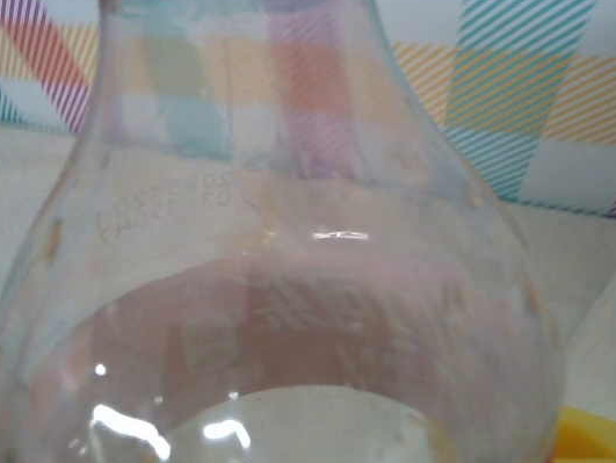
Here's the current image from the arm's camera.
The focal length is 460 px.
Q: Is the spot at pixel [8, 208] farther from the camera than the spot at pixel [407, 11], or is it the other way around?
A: spot at pixel [8, 208]
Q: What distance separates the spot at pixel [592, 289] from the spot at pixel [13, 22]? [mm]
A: 684
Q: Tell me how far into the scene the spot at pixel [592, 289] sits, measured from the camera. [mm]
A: 428
